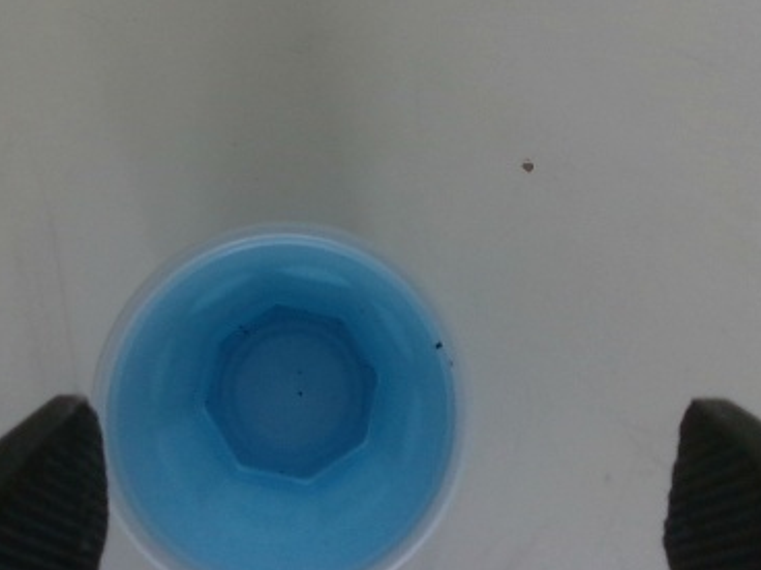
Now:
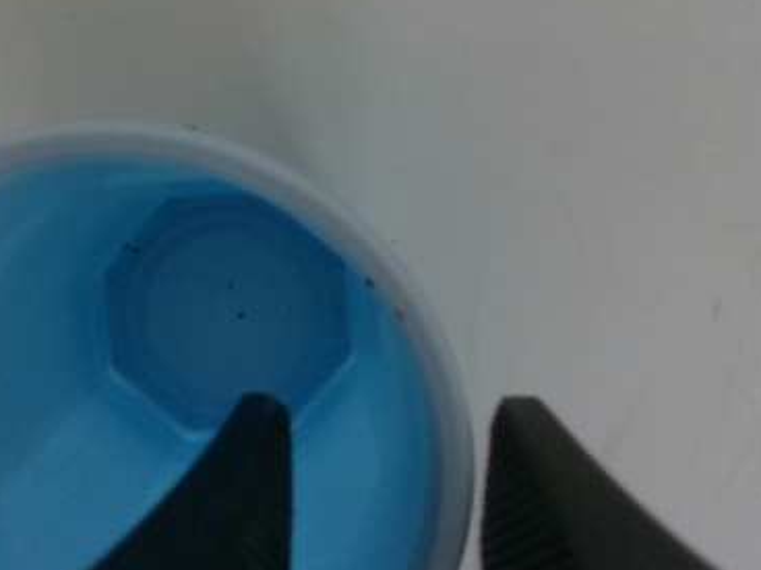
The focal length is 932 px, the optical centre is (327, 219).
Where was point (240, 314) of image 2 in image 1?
[301, 393]
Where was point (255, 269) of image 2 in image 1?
[319, 366]
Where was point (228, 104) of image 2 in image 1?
[333, 258]
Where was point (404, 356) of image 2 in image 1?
[399, 450]
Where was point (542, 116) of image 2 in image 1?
[524, 323]
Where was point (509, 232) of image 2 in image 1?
[486, 390]
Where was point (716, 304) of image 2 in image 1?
[607, 477]
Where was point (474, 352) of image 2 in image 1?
[444, 463]
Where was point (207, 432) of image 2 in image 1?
[252, 468]
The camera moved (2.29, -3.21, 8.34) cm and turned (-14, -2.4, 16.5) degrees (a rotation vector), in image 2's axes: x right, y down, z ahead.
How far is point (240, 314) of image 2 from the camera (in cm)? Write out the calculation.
In image 1: (301, 393)
Lens distortion: small
With the camera's turn undone = (301, 393) rotated by (14, 2.4, -16.5) degrees = (357, 161)
Parallax in y = 161 - 314 = -153 px
Pixels from centre = 161 - 219 = -58 px
Depth = (focal length * move down - pixels from centre * move ahead) / parallax = (932 * (-3.21) - (-58) * 8.34) / (-153) = (-2991.72 - (-483.72)) / (-153) = -2508 / (-153) = 16.4 cm
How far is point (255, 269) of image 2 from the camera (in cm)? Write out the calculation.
In image 1: (319, 366)
Lens distortion: small
With the camera's turn undone = (319, 366) rotated by (14, 2.4, -16.5) degrees = (367, 131)
Parallax in y = 131 - 269 = -138 px
Pixels from centre = 131 - 219 = -88 px
Depth = (focal length * move down - pixels from centre * move ahead) / parallax = (932 * (-3.21) - (-88) * 8.34) / (-138) = (-2991.72 - (-733.92)) / (-138) = -2257.8 / (-138) = 16.4 cm
